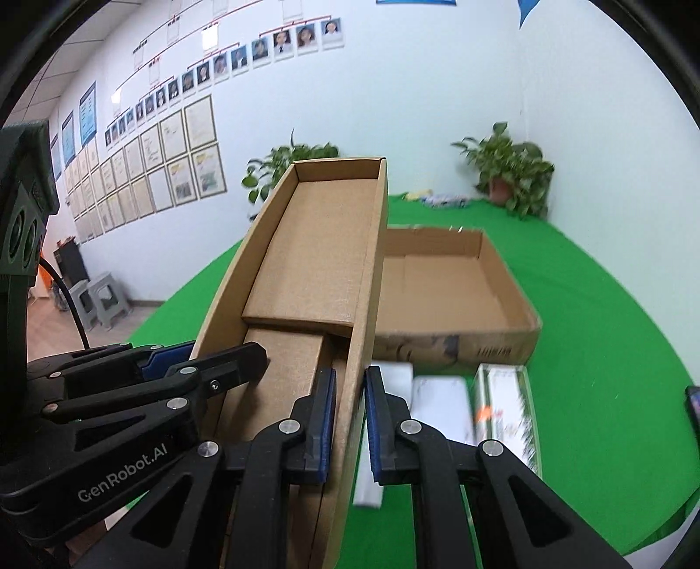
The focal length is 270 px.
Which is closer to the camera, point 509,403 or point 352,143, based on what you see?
point 509,403

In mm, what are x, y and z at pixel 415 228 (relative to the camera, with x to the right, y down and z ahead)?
(162, -182, 647)

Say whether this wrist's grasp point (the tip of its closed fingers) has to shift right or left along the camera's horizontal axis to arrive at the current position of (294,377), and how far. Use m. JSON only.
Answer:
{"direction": "left", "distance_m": 0.031}

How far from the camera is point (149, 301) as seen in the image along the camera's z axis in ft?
7.66

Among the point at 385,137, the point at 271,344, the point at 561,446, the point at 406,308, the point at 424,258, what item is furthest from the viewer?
the point at 385,137

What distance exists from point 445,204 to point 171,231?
2.07 metres

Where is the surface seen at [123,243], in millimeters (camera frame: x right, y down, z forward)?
(-2404, -615, 2032)

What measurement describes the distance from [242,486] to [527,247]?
89.2 centimetres

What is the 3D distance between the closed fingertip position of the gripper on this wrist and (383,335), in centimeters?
20.1

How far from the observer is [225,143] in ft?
4.61

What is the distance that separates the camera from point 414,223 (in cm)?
94.5

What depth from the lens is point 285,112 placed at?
1.25 metres

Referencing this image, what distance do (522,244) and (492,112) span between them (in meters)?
0.90

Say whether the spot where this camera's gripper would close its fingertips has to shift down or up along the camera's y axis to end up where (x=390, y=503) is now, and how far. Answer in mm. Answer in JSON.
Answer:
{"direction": "down", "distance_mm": 160}

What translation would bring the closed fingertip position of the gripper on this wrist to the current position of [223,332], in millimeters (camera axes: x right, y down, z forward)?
(-72, -19, 9)

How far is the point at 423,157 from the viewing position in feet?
4.16

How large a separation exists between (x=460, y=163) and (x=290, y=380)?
1491mm

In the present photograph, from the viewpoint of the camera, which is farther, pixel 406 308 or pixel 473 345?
pixel 406 308

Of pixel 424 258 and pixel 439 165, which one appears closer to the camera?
pixel 424 258

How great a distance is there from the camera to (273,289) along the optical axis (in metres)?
0.16

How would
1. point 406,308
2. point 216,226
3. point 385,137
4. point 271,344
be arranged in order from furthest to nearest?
point 216,226 > point 385,137 > point 406,308 > point 271,344

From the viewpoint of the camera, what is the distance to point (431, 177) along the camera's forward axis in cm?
132.1

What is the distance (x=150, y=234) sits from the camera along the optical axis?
1912 mm

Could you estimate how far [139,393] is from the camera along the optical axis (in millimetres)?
70

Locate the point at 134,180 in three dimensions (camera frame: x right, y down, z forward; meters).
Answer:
(-1.946, -1.090, 1.645)

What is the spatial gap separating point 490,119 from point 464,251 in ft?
3.37

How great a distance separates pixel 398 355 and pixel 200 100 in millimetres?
2030
